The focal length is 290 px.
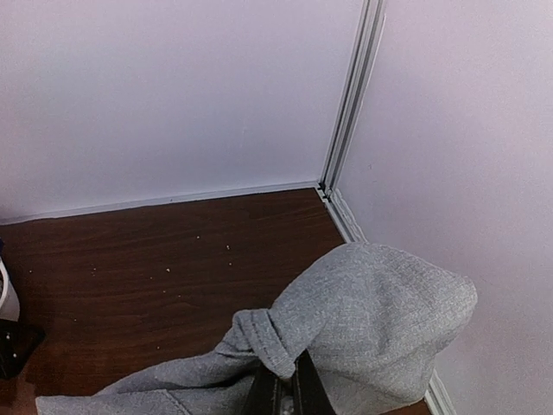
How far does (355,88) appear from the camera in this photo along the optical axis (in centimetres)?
52.2

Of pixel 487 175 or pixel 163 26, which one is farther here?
pixel 163 26

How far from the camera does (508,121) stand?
25.5 centimetres

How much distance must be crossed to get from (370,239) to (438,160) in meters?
0.239

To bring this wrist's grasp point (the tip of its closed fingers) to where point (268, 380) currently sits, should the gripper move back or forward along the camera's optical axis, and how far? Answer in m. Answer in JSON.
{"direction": "back", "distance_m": 0.022}

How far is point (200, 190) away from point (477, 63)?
1.816 feet

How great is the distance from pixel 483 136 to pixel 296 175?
16.90 inches

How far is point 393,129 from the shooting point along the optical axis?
1.529 feet

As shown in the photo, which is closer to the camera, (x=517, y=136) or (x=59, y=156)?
(x=517, y=136)

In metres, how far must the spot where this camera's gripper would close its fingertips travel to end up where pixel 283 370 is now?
0.018

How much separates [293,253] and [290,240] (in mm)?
29

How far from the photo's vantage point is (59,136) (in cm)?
42.1

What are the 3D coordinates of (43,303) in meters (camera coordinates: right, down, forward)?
(-0.397, 0.164, 0.359)

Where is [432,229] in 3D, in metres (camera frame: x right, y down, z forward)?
(0.230, 0.036, 0.404)

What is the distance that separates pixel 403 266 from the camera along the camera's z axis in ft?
0.333

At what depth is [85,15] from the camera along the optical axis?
1.018 feet

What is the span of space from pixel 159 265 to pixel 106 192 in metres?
0.217

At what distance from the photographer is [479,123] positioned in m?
0.297

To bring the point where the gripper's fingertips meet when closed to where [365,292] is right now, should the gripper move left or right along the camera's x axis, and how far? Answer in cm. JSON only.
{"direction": "right", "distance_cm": 2.8}

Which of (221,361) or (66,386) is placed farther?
(66,386)

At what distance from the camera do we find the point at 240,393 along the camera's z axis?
0.083 meters

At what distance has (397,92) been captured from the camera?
44.1 cm

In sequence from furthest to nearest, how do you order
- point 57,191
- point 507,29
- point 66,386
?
point 57,191, point 66,386, point 507,29

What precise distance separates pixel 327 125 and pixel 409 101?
0.212 meters

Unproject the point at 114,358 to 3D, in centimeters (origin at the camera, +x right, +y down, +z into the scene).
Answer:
(-23.7, 21.7, 33.2)

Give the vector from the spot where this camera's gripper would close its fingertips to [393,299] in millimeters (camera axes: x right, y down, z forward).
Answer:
(39, -21, 4)

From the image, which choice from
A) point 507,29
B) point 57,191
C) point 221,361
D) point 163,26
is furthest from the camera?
point 57,191
